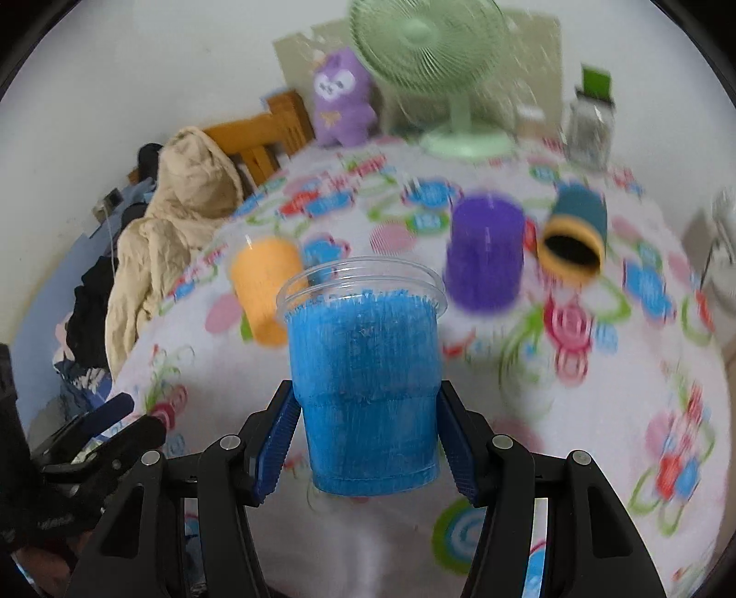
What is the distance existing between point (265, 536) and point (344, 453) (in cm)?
13.7

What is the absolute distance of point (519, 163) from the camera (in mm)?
350

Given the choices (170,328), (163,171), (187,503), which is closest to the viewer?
(187,503)

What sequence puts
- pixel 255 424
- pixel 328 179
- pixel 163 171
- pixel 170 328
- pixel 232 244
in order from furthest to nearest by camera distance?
pixel 163 171, pixel 328 179, pixel 232 244, pixel 170 328, pixel 255 424

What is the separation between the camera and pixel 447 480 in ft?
0.49

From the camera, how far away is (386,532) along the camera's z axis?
0.14 metres

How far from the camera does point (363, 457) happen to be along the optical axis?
3.41 inches

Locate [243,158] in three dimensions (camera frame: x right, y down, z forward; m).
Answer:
(-0.349, -0.446, 0.664)

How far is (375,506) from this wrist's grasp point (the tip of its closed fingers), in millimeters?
87

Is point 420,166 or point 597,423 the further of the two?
point 420,166

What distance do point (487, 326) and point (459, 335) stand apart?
0.081 feet

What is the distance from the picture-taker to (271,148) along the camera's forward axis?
2.094 ft

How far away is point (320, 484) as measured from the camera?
0.09m

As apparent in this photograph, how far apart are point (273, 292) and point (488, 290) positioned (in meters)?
0.16

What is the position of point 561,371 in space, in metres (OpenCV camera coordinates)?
(0.145, 0.042, 0.170)

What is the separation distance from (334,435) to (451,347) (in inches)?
5.47

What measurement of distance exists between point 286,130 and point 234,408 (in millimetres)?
624

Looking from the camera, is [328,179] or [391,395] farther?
[328,179]

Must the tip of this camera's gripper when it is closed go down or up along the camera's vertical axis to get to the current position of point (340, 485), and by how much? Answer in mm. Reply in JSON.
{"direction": "down", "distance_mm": 24}

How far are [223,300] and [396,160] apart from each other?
0.34 meters

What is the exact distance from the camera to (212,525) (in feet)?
0.14

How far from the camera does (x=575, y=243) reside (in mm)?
222

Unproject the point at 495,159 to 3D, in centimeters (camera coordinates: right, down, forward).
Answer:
(20.7, -24.7, 36.7)

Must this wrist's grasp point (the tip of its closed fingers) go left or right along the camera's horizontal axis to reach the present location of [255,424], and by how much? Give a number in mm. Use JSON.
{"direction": "left", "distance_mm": 38}

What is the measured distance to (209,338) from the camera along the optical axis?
0.27 meters

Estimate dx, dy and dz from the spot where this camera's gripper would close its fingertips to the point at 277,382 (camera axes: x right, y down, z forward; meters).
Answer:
(-0.073, 0.018, 0.090)

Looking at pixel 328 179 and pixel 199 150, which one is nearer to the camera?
pixel 328 179
